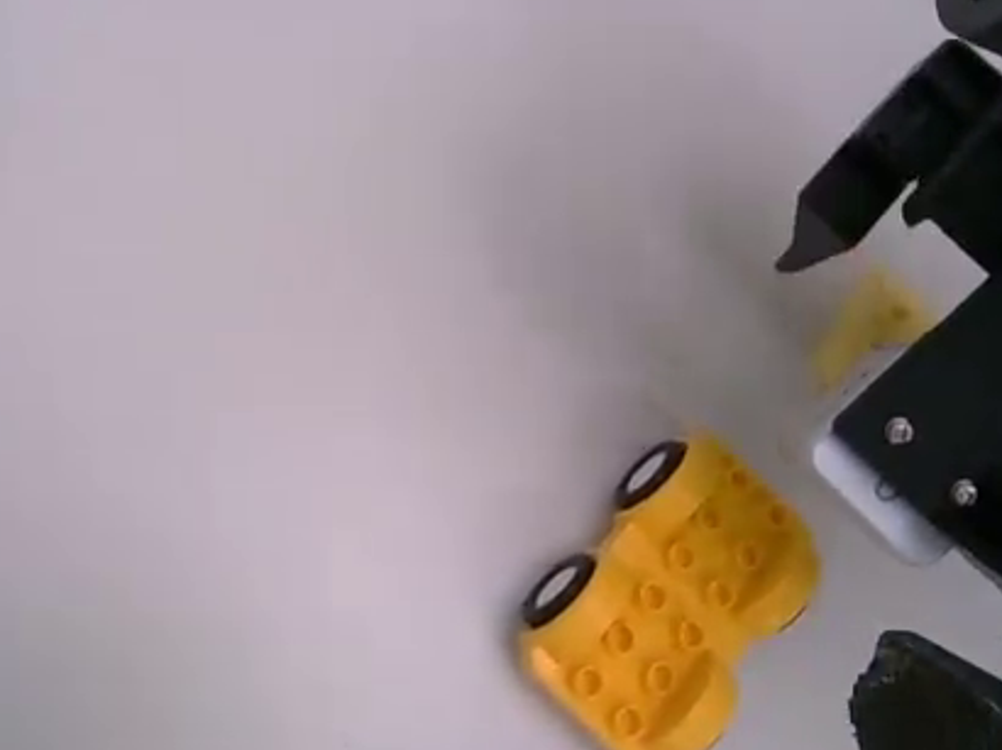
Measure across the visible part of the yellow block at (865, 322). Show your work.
Physical size ≈ 4.2 cm
Edge pixels: (812, 357), (912, 292)
Apparent size = √((912 − 812)² + (357 − 292)²) = 119 px
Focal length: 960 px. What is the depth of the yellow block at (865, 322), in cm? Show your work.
Distance from the camera = focal length × physical size ÷ apparent size = 960 × 4.2 ÷ 119 = 33.9 cm
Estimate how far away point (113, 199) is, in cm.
29.1
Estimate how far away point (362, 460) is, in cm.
28.9
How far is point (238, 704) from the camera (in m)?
0.262
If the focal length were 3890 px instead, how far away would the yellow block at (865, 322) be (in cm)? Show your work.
Distance from the camera = focal length × physical size ÷ apparent size = 3890 × 4.2 ÷ 119 = 137.3 cm
